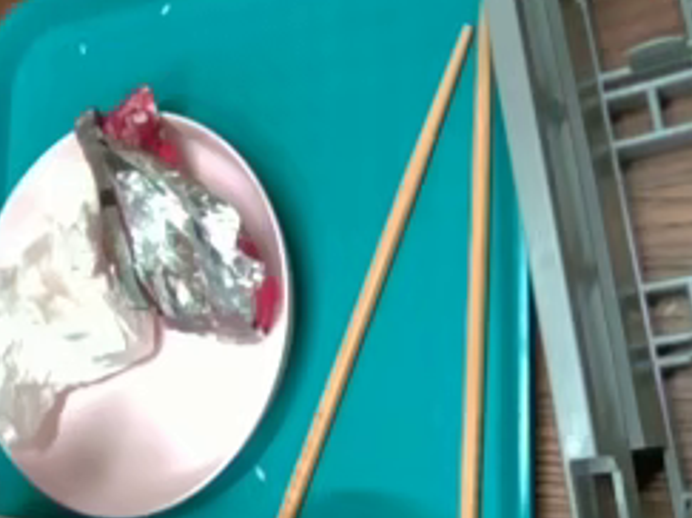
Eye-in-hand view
Q: Distance from camera: which is greater, the spot at pixel x=121, y=257 or the spot at pixel x=75, y=46?
A: The spot at pixel x=75, y=46.
Q: Please tell me the depth of the spot at pixel x=226, y=317 as seen from the camera. (in cm)
A: 37.2 cm.
Q: Is the spot at pixel x=687, y=308 or the spot at pixel x=220, y=365 the nearer one?
A: The spot at pixel x=687, y=308.
Q: Which is closest to the camera between the spot at pixel x=75, y=391 and the spot at pixel x=479, y=149?
A: The spot at pixel x=479, y=149.
Q: Checking: how far is the spot at pixel x=220, y=365 from the spot at pixel x=121, y=257 in cm?
A: 6.8 cm.
Q: Could you work out the distance between the spot at pixel x=226, y=317 and the spot at pixel x=687, y=308 in cm?
A: 17.4 cm.
